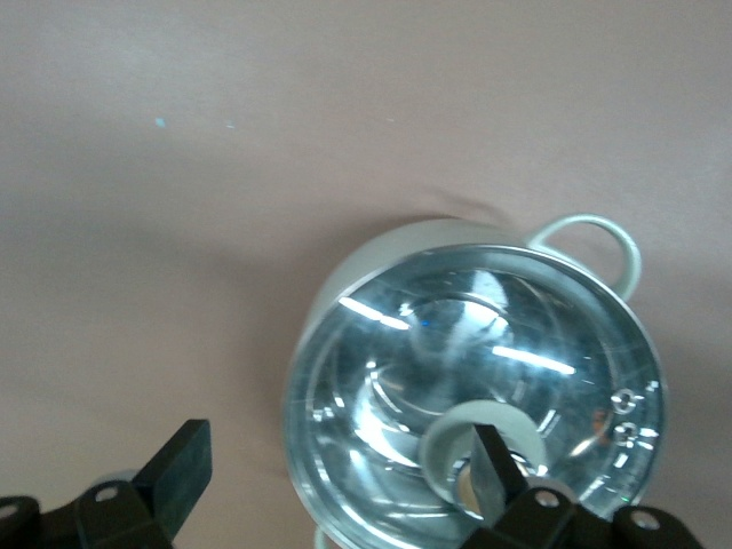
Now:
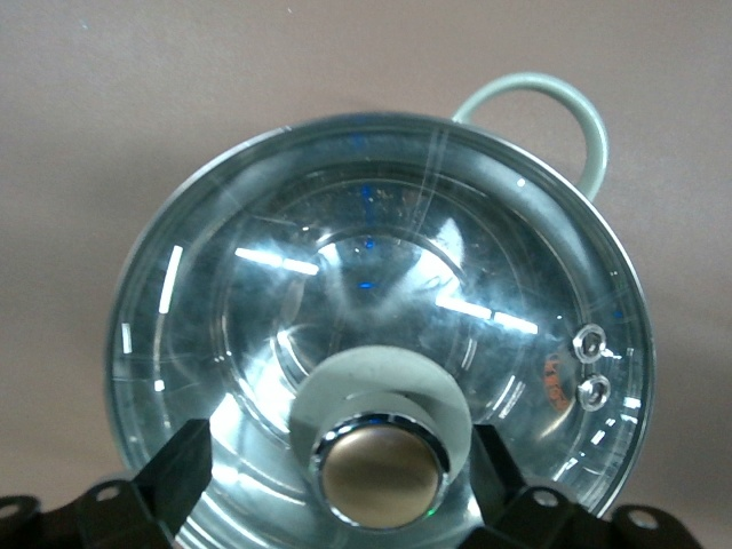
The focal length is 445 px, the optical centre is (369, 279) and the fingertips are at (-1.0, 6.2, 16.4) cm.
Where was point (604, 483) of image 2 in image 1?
[621, 500]
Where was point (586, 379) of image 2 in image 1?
[619, 424]
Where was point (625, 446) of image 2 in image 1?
[641, 470]
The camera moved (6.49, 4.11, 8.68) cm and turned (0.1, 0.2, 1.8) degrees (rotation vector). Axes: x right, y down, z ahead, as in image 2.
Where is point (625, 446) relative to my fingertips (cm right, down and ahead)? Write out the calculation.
Match in image 1: (641, 470)
Lens distortion: small, but the parallax is too slight for a reliable depth
Depth ≈ 19.9 cm
Right of the camera ≈ 11.6 cm
Down from the camera ≈ 7.6 cm
From the fingertips = (right, down, depth) - fingertips = (11.6, 7.6, 19.9) - (-1.0, 6.2, 16.4) = (12.6, 1.4, 3.5) cm
Between the fingers? no
